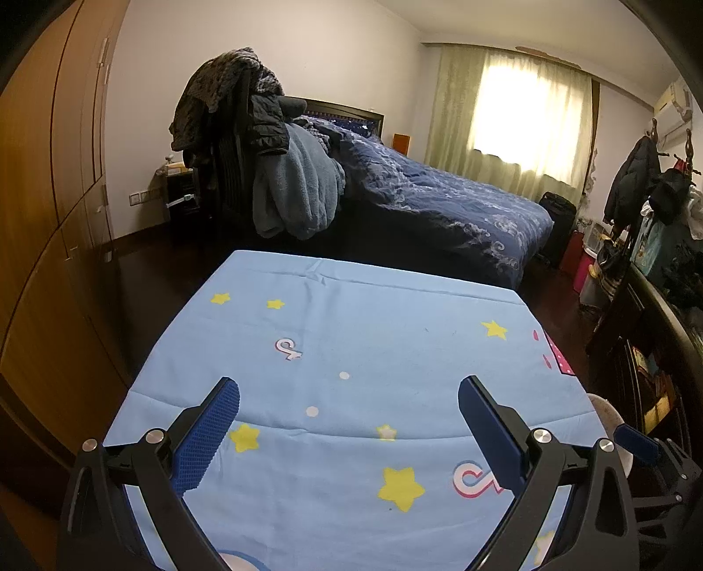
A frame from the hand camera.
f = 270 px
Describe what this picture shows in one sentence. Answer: Two dark gripper arms reach over a light blue cloth with yellow stars in a bedroom, with a bed, piled clothes and a curtained window behind.
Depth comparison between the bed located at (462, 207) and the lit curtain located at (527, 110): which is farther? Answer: the lit curtain
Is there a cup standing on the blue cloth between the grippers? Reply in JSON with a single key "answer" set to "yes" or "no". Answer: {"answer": "no"}
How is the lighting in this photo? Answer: Bright light comes through the curtained window, while the floor and the corners of the room are quite dark.
